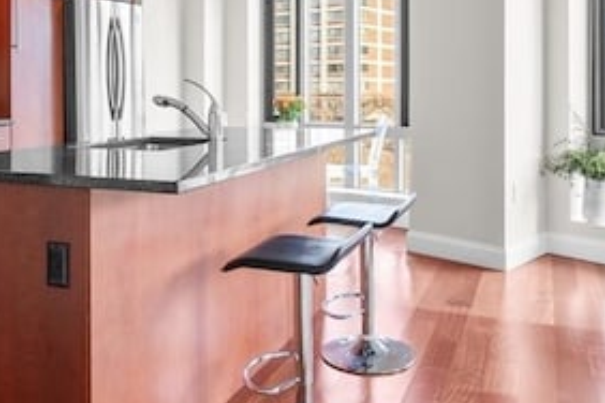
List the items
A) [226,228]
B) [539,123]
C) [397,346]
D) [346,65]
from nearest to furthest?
1. [226,228]
2. [397,346]
3. [539,123]
4. [346,65]

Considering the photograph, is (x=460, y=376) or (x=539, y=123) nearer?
(x=460, y=376)

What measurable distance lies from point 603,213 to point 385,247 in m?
1.45

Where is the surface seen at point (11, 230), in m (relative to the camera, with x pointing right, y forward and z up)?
(-0.78, 1.83, -0.07)

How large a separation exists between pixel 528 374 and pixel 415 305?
0.89 meters

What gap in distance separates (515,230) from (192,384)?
8.87ft

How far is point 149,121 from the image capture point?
5.46m

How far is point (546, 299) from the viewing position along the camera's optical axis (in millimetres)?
3776

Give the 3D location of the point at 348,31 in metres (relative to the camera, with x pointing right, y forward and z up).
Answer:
(0.40, 5.74, 1.49)

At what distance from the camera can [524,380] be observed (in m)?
2.78

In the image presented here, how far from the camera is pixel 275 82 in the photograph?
6.19 meters

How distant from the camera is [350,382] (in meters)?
2.76

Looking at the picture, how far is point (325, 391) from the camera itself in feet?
8.84

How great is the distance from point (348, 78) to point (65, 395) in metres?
4.42

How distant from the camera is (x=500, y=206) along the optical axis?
4.28 meters

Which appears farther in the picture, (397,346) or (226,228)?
(397,346)

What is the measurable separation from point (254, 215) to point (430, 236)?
2.12 meters

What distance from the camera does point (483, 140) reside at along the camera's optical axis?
14.1 ft

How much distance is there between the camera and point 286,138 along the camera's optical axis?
288 cm

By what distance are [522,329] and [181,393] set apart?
1.78 m

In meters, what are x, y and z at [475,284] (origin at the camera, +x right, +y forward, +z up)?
(1.00, 4.05, -0.46)

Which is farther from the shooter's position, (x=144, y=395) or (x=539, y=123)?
(x=539, y=123)

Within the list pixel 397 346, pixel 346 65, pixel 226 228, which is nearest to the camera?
pixel 226 228
